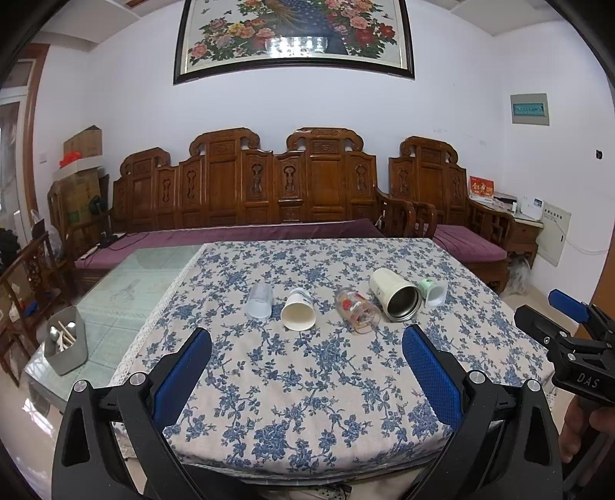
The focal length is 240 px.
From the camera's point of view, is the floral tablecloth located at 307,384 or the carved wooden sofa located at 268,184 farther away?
Depth comparison of the carved wooden sofa located at 268,184 and the floral tablecloth located at 307,384: the farther is the carved wooden sofa.
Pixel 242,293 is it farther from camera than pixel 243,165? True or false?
False
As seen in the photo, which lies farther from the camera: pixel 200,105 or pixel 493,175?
Given pixel 200,105 and pixel 493,175, the farther one from the lens is pixel 493,175.
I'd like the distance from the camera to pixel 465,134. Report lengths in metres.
The camera is separated from pixel 465,134 by 1.40 m.
